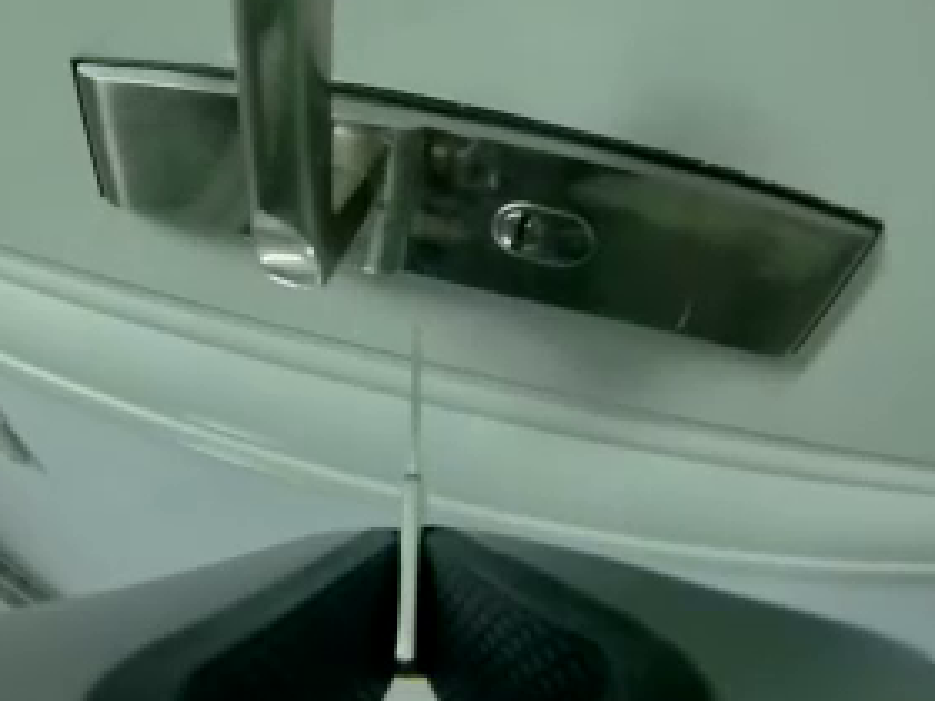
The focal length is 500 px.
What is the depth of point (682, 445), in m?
0.241
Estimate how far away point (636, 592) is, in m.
0.067
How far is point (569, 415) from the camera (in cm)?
24.4
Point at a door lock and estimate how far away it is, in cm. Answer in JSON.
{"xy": [532, 235], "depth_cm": 17.5}
